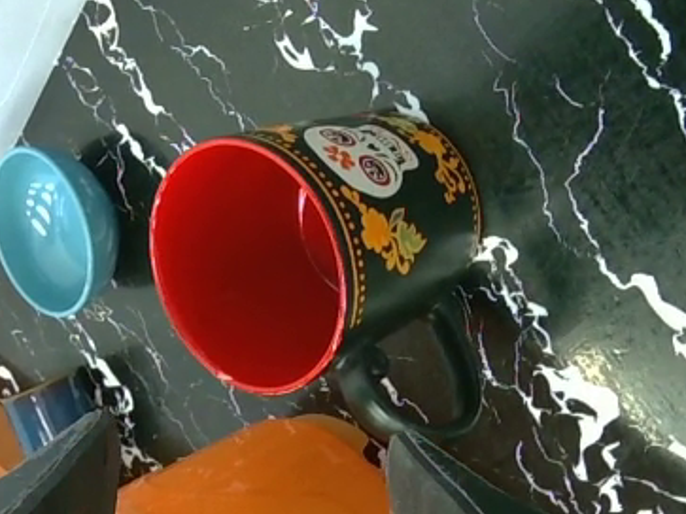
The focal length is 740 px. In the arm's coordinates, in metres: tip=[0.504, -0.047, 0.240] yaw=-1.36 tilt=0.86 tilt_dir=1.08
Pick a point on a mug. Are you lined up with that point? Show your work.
Mug: pixel (303, 240)
Spot straight below the gripper: (606, 249)
Error right in the image: about -0.143 m
Error up in the image: about -0.013 m
Image right, in the arm's axes = (cos(yaw), sin(yaw)) = (cos(-1.36), sin(-1.36)) = (0.209, -0.978)
Image up, in the arm's axes = (-sin(yaw), cos(yaw)) = (0.978, 0.209)
Move = error right * image right + error up * image up = -0.143 * (0.209, -0.978) + (-0.013) * (0.978, 0.209) = (-0.043, 0.137) m
Target = tip + move = (0.504, -0.047) + (-0.043, 0.137) = (0.461, 0.090) m
Length of the move = sqrt((-0.043)^2 + 0.137^2) = 0.144 m
Lined up (within 0.02 m)? 0.144 >= 0.02, so no
